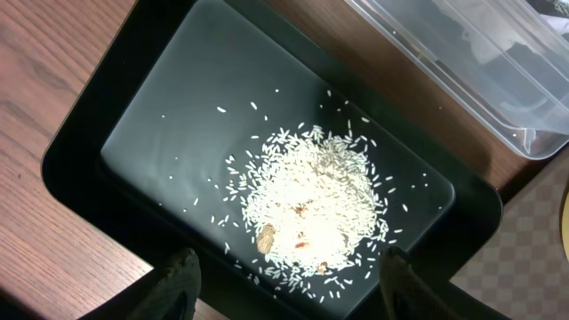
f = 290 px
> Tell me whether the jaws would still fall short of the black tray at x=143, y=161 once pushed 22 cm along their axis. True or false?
false
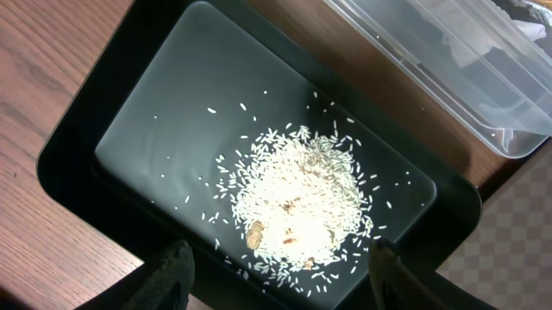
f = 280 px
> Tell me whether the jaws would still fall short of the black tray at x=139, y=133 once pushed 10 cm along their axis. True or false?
true
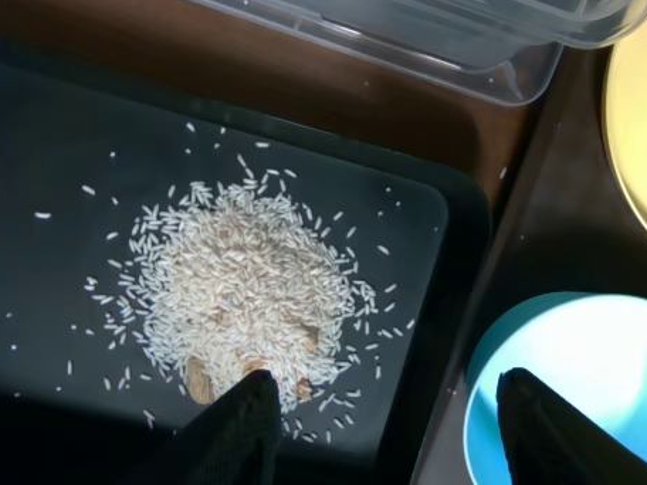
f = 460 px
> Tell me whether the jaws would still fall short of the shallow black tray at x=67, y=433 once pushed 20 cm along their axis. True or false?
false
